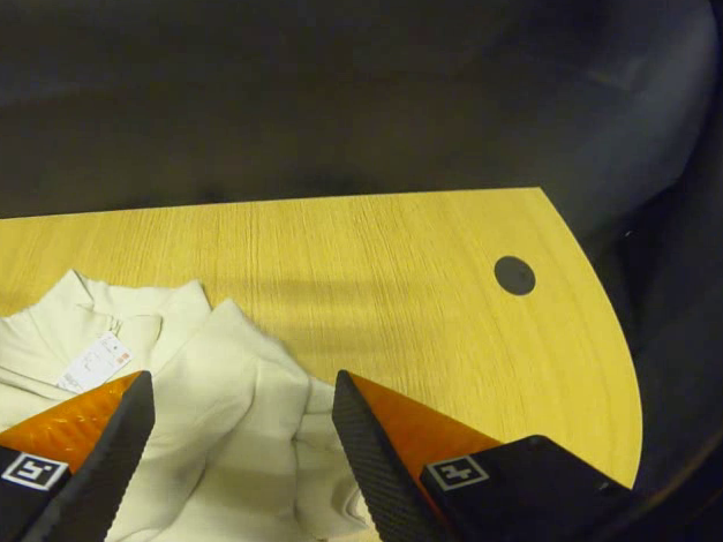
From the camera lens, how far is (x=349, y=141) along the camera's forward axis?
1.189ft

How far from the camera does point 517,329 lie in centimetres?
38.4

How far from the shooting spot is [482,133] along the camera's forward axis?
386mm

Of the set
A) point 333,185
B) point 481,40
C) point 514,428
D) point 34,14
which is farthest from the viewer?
point 333,185

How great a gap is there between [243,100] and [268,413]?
0.304 m

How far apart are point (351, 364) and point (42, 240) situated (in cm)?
39.7

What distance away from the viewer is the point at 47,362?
23.6 cm

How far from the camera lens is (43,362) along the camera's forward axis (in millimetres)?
235

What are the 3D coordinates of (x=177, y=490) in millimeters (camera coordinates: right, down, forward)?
(-119, 198, 210)

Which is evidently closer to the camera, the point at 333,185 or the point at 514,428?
the point at 514,428

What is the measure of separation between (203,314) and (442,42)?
0.355m

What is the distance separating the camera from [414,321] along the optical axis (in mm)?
368

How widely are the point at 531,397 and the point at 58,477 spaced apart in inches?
15.20

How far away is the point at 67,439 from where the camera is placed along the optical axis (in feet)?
0.241

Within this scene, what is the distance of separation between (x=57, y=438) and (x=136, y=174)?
35.0 cm

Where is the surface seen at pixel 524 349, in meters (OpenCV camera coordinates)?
(0.183, 0.098, 0.369)

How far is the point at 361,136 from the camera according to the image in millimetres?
360

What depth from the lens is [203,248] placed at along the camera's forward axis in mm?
370

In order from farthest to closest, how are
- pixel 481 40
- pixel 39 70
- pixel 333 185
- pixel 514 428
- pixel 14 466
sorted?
pixel 333 185
pixel 514 428
pixel 481 40
pixel 39 70
pixel 14 466

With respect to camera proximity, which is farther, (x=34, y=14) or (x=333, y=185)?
(x=333, y=185)

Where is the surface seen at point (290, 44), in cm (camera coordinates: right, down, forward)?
(-4.3, -20.4, 23.9)

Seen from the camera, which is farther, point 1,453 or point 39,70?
point 39,70

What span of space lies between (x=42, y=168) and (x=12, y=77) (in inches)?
5.53
